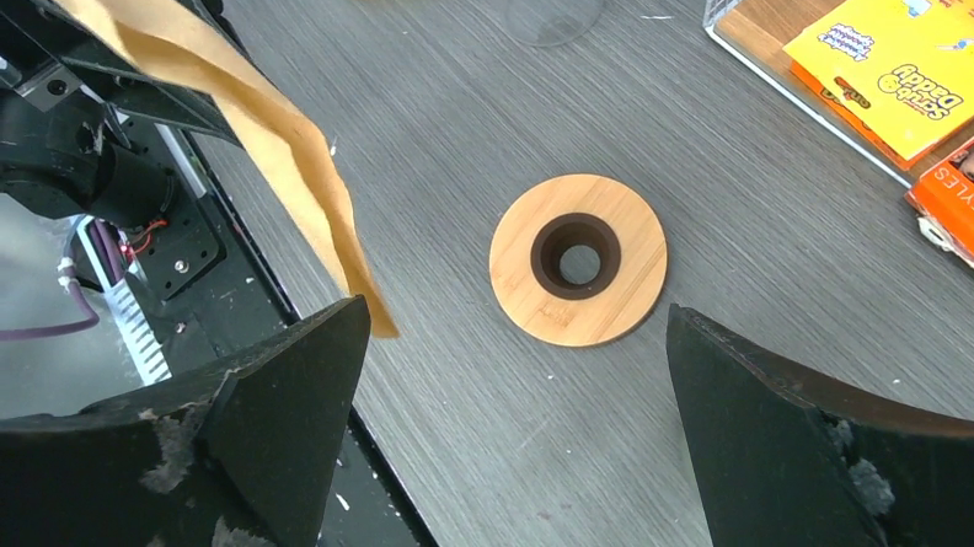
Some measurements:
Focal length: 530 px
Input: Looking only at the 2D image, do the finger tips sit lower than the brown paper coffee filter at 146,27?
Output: yes
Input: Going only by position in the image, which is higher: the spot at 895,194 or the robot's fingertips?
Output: the spot at 895,194
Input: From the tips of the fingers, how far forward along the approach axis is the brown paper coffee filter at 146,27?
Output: about 2.1 cm
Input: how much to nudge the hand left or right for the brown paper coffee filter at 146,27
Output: left 7.3 cm
